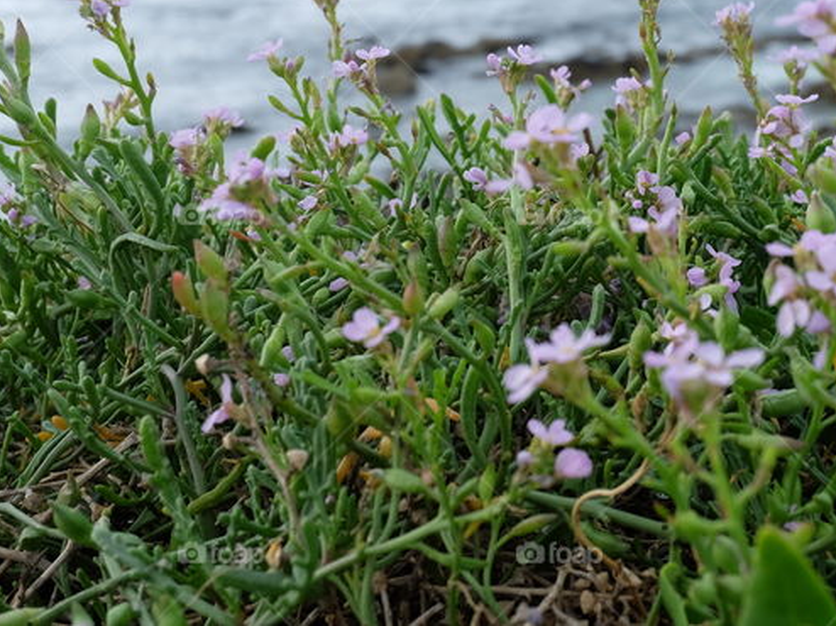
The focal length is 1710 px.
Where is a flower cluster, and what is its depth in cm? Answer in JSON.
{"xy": [698, 369], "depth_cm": 46.7}
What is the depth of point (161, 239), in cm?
48.8
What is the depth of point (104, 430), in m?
0.486
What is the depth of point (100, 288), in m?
0.486
